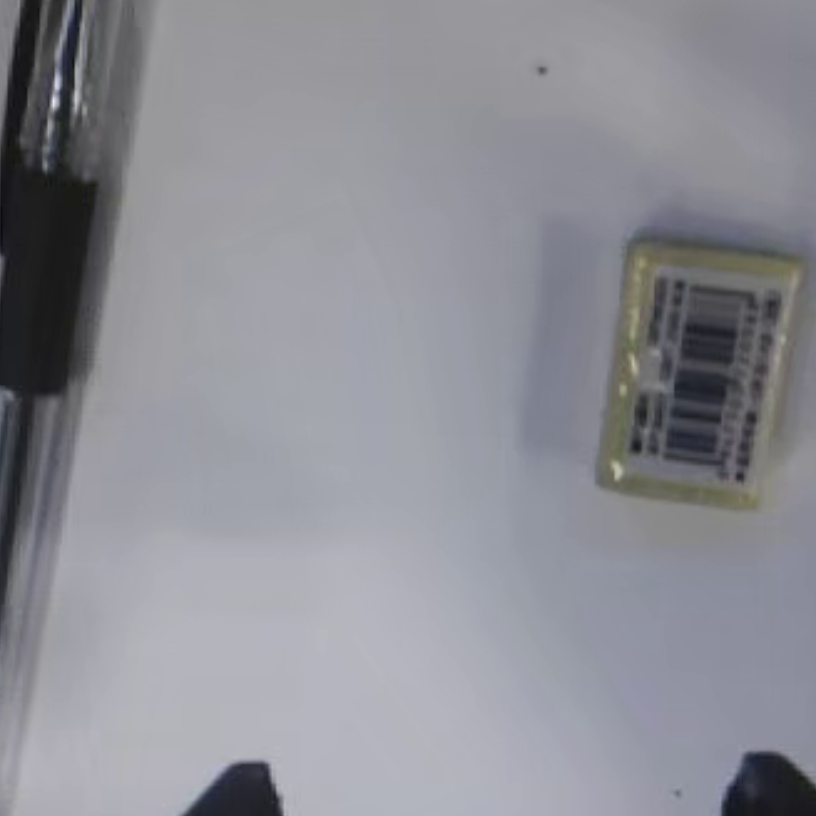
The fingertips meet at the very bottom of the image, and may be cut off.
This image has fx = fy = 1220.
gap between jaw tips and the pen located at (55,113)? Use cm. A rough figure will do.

~11 cm

